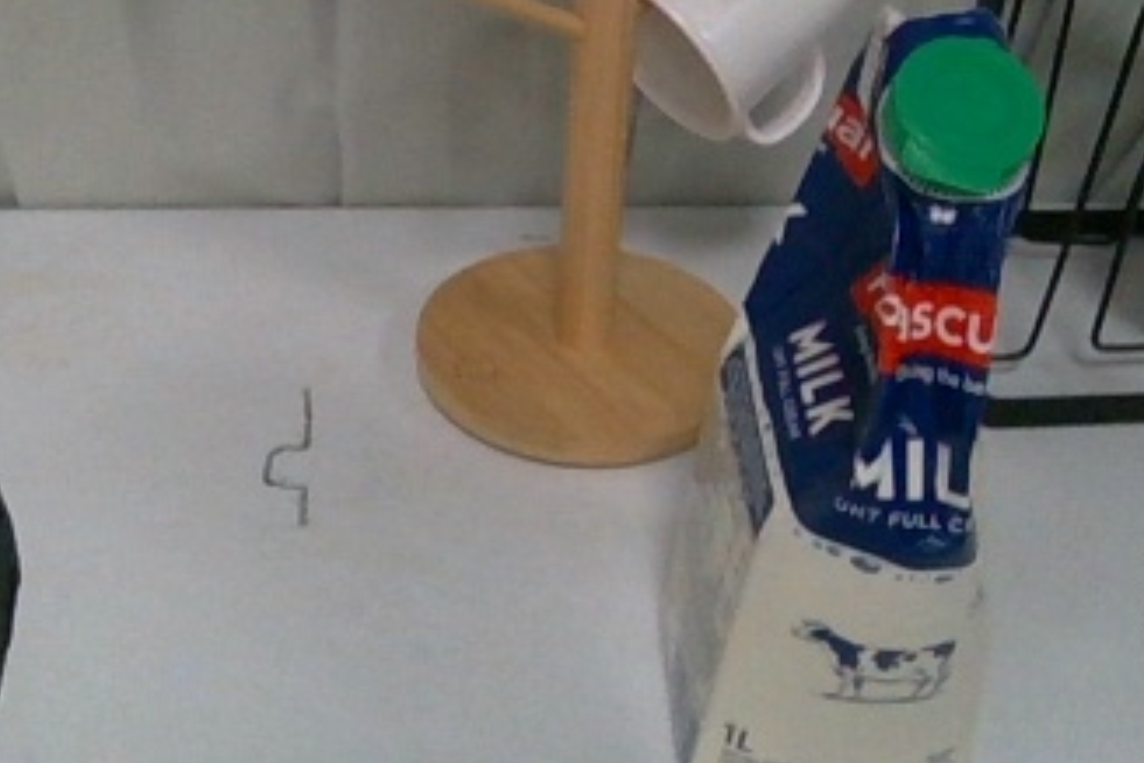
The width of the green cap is 3.0 centimeters.
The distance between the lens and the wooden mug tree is 51.2 centimeters.
